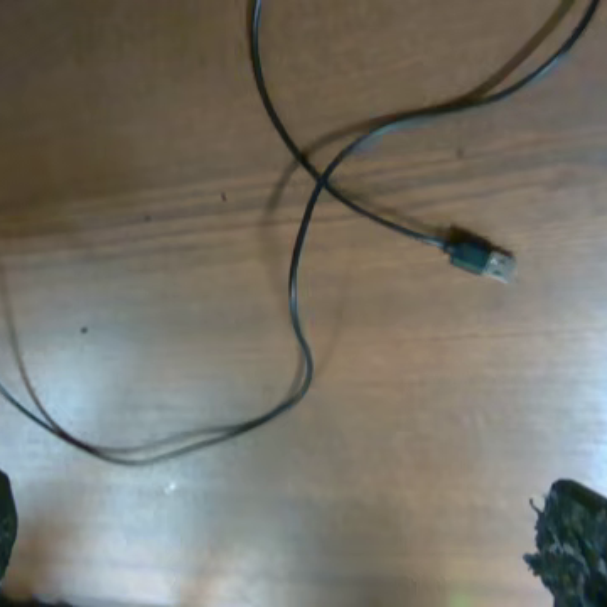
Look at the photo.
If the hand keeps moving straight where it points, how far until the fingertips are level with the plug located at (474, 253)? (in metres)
That'd be 0.183 metres.
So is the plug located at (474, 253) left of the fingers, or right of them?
That's right.
